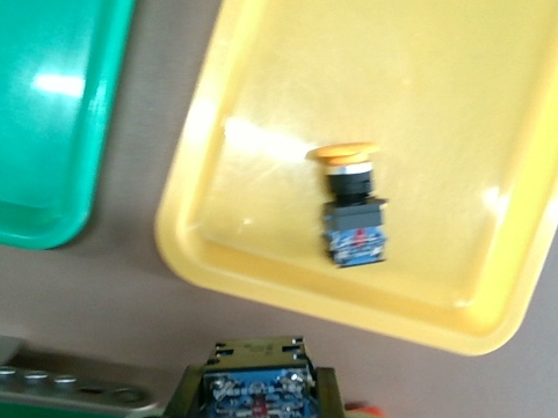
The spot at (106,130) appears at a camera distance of 26.2 cm.
